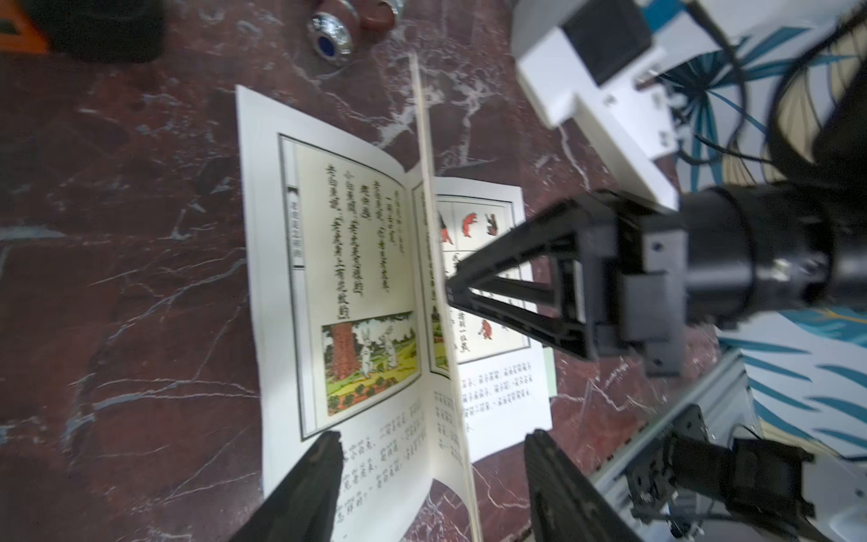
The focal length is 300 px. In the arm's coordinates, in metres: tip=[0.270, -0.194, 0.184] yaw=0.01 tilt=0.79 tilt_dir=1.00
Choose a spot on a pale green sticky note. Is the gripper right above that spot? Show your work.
Pale green sticky note: pixel (552, 379)
Spot straight below the gripper: (332, 373)
Gap right in the picture ~ 0.254 m
Gap up in the picture ~ -0.027 m
Picture right, in the arm's axes = (cos(yaw), sin(yaw)) = (cos(0.01), sin(0.01)) = (1.000, 0.010)
Picture up, in the arm's axes = (-sin(yaw), cos(yaw)) = (-0.010, 1.000)
Move = gap right * picture right + gap up * picture up = 0.254 * (1.000, 0.010) + (-0.027) * (-0.010, 1.000) = (0.254, -0.024) m
Goal = tip + move = (0.270, -0.194) + (0.254, -0.024) = (0.524, -0.218) m
Length of the move = sqrt(0.254**2 + (-0.024)**2) = 0.255 m
Lined up (within 0.02 m)? 0.255 >= 0.02, so no
